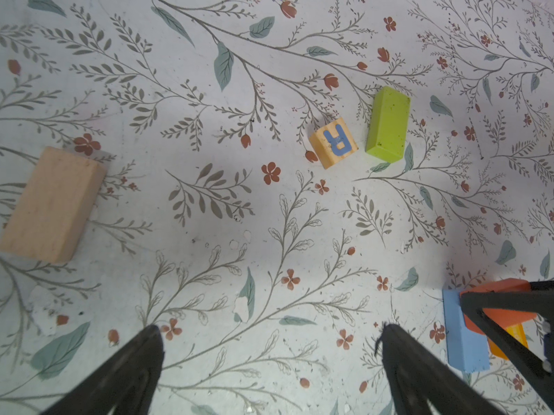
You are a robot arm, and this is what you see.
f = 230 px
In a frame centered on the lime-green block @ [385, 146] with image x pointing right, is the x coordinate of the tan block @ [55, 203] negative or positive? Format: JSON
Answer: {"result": "negative"}
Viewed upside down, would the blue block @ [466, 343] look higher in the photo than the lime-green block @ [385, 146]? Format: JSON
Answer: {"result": "yes"}
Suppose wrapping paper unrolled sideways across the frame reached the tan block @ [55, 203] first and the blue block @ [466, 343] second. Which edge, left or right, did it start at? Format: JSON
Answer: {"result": "left"}
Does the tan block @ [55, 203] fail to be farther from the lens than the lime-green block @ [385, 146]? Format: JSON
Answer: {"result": "yes"}
